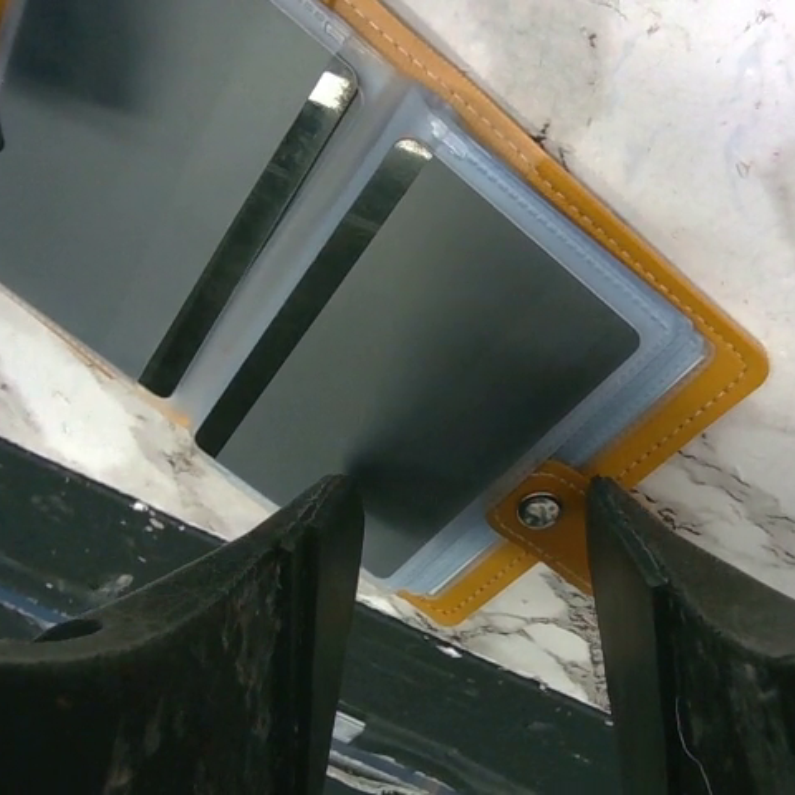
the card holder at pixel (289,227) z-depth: 137 mm
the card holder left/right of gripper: Left
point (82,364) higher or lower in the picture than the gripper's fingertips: Higher
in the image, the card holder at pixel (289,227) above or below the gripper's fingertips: Above
